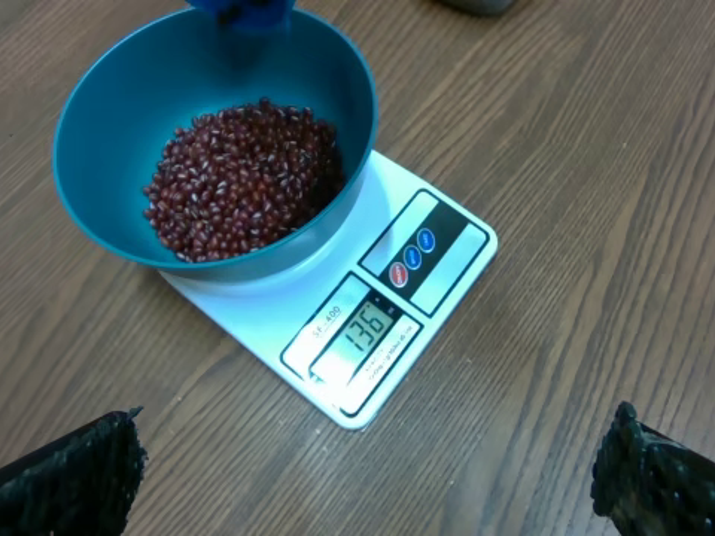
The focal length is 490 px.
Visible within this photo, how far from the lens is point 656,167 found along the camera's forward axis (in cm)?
32.5

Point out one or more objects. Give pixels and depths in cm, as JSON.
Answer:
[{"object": "beans", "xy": [245, 177], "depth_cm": 28.1}, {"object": "display", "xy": [368, 323], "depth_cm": 28.3}, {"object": "bowl", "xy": [100, 121], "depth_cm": 27.5}, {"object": "scale", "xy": [271, 322], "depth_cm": 28.6}]

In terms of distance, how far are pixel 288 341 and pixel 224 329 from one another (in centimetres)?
4.0

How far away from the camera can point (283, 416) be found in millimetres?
284

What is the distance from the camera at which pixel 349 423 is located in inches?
10.42

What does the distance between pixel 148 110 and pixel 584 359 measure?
302 mm

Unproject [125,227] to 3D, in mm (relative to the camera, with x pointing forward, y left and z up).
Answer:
(272, 128, 23)

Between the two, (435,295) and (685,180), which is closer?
(435,295)

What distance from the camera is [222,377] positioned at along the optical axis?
297 mm

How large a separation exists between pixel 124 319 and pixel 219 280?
0.389 ft

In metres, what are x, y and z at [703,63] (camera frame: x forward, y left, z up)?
(0.357, -0.266, 0.157)

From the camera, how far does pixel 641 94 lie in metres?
0.351

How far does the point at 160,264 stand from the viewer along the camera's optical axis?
215mm

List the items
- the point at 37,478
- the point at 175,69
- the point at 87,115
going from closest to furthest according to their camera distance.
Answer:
the point at 37,478, the point at 87,115, the point at 175,69

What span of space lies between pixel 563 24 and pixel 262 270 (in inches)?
12.83

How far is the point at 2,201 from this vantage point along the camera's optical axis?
0.368m

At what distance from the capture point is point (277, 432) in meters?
0.280

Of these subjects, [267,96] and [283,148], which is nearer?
[283,148]
